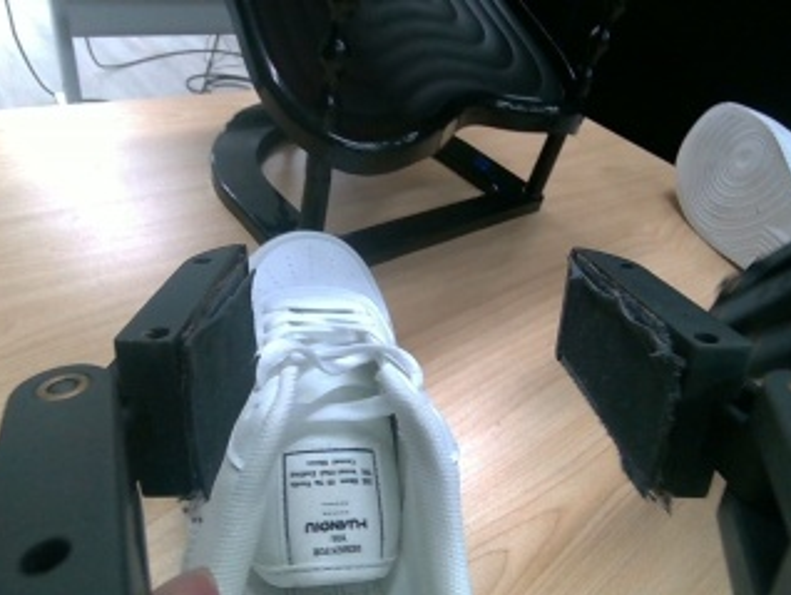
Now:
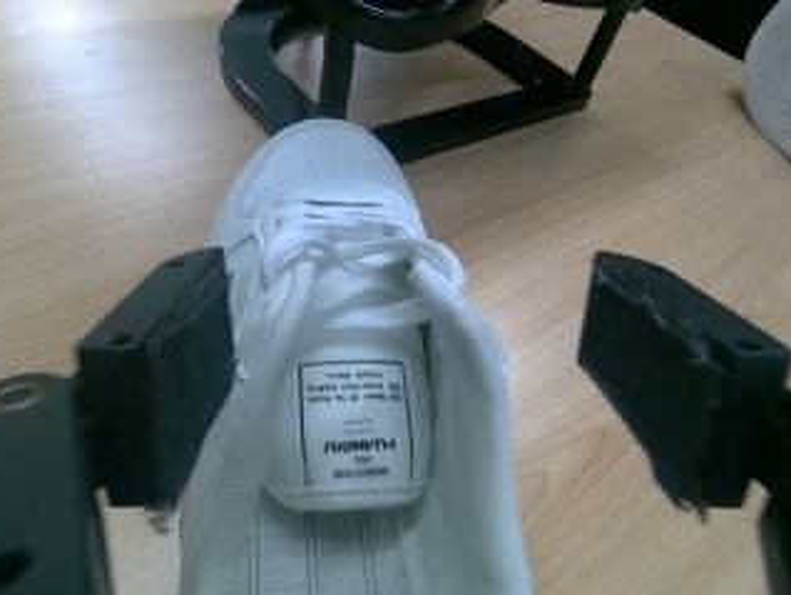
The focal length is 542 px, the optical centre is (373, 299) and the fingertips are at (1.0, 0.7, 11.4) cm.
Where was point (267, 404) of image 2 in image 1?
[257, 491]
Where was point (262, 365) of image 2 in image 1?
[254, 456]
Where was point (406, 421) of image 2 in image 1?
[377, 503]
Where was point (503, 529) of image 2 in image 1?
[457, 594]
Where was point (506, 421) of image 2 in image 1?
[456, 501]
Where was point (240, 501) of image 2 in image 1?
[232, 575]
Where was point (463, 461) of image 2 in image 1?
[424, 536]
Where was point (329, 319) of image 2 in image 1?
[309, 413]
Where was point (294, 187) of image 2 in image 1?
[279, 295]
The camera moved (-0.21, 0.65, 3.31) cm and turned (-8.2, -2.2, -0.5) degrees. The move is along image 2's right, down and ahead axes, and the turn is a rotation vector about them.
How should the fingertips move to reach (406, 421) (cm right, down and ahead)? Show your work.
Same point in image 1: (377, 503)
Lens distortion: small, but the shift is too small to rely on once the turn is undone
Depth by eye ≈ 16.8 cm
Right of the camera = (x - centre x) · depth / focal length = (406 - 373) · 16.8 / 542 = 1.0 cm
Down from the camera = (y - centre y) · depth / focal length = (421 - 299) · 16.8 / 542 = 3.8 cm
Offset = (right, down, depth) - fingertips = (1.0, 3.8, 16.8) - (1.0, 0.7, 11.4) = (0.0, 3.1, 5.4) cm
Would the fingertips close on that exact spot? no
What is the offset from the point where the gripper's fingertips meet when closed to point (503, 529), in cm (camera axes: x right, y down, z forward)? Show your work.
Same point in image 1: (457, 594)
Lens distortion: small
With the camera's turn undone = (457, 594) rotated by (8.2, 2.2, 0.5) degrees = (470, 502)
Disparity in x = 470 - 503 = -33 px
Pixels from centre = 470 - 373 = 97 px
Depth = (focal length · move right - pixels from centre · move ahead) / disparity = (542 · (-0.21) - 97 · 3.31) / (-33) = (-113.82 - 321.07) / (-33) = -434.89 / (-33) = 13.2 cm
Right of the camera = (x - centre x) · depth / focal length = (503 - 373) · 13.2 / 542 = 3.2 cm
Down from the camera = (y - centre y) · depth / focal length = (529 - 299) · 13.2 / 542 = 5.6 cm
Offset = (right, down, depth) - fingertips = (3.2, 5.6, 13.2) - (1.0, 0.7, 11.4) = (2.2, 4.9, 1.8) cm
Would the fingertips close on that exact spot? no
